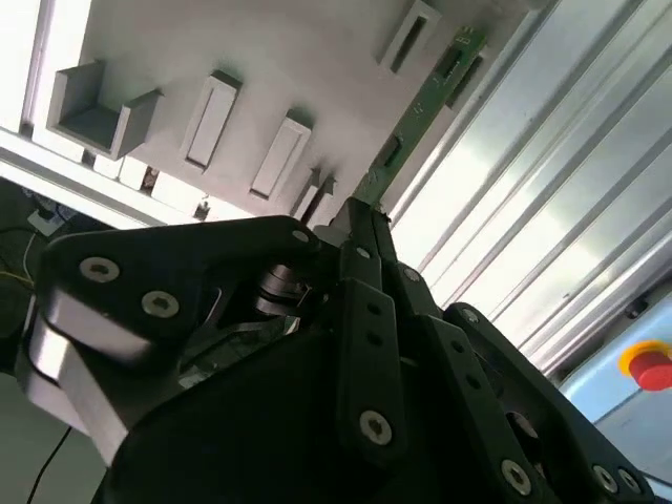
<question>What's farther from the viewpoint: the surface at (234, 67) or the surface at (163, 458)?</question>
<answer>the surface at (234, 67)</answer>
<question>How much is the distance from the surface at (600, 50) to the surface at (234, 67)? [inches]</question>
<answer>8.3 inches</answer>
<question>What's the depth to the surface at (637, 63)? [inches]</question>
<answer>9.4 inches</answer>
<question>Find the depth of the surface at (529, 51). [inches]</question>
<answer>9.3 inches</answer>
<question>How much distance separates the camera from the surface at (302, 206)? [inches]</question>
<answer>10.1 inches</answer>
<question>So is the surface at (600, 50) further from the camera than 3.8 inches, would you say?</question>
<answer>yes</answer>
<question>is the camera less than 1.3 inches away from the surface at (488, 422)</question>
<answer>no</answer>
